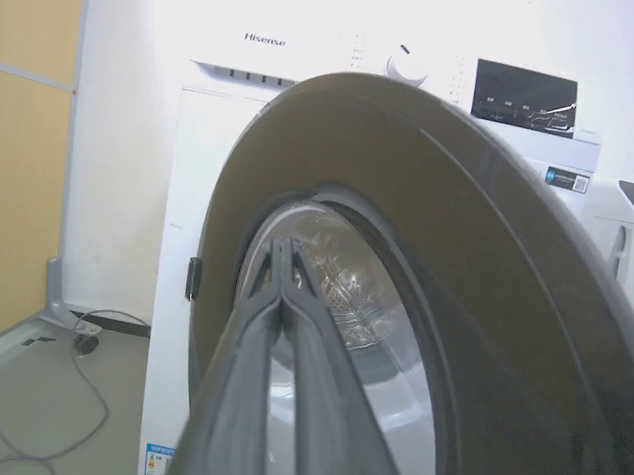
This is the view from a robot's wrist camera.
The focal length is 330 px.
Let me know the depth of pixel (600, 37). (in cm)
89.6 cm.
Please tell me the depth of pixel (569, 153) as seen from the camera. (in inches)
18.8 in.
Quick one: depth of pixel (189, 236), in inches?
17.9 in.
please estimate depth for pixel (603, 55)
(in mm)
907 mm.
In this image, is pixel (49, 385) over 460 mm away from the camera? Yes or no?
Yes.
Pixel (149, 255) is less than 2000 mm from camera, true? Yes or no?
Yes.
